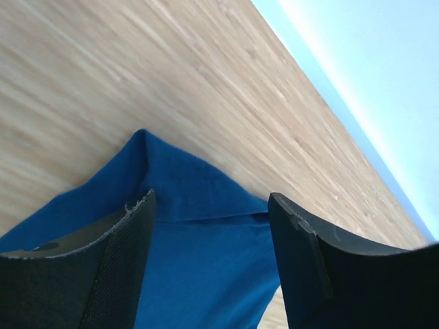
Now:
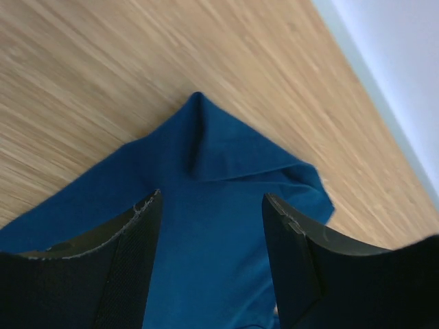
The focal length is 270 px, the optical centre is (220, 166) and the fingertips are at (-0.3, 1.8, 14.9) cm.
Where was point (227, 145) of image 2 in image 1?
[180, 182]
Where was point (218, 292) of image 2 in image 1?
out of view
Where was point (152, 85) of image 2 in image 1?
[91, 126]
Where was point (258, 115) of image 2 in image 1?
[219, 148]
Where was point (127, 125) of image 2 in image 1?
[62, 173]
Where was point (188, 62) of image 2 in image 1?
[134, 97]
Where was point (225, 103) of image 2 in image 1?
[179, 139]
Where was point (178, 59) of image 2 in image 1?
[122, 96]
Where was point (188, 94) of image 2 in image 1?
[133, 131]
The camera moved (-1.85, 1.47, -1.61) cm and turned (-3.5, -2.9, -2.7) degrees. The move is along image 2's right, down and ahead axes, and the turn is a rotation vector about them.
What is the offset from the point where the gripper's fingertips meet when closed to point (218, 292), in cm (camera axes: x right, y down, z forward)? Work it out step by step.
Same point in image 1: out of view, so can't triangulate
Depth by eye ≈ 19.9 cm
Right of the camera = (x - centre x) * depth / focal length = (218 - 220) * 19.9 / 270 = -0.1 cm
Down from the camera = (y - centre y) * depth / focal length = (292 - 166) * 19.9 / 270 = 9.3 cm
From the fingertips = (right, down, depth) - fingertips = (-0.1, 9.3, 19.9) - (-0.3, 1.8, 14.9) = (0.2, 7.5, 5.0) cm
Between the fingers? no
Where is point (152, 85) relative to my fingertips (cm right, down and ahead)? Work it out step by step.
Same point in image 1: (91, 126)
Lens distortion: small
Without the rotation = (91, 126) rotated by (3.5, 2.9, 2.7) degrees = (108, 104)
Disparity in x = 108 - 152 = -44 px
Pixels from centre = 108 - 220 = -112 px
Depth = (focal length * move right - pixels from centre * move ahead) / disparity = (270 * (-1.85) - (-112) * (-1.61)) / (-44) = (-499.5 - 180.32) / (-44) = -679.82 / (-44) = 15.5 cm
Right of the camera = (x - centre x) * depth / focal length = (152 - 220) * 15.5 / 270 = -3.9 cm
Down from the camera = (y - centre y) * depth / focal length = (85 - 166) * 15.5 / 270 = -4.7 cm
From the fingertips = (right, down, depth) - fingertips = (-3.9, -4.7, 15.5) - (-0.3, 1.8, 14.9) = (-3.6, -6.5, 0.6) cm
Between the fingers? no
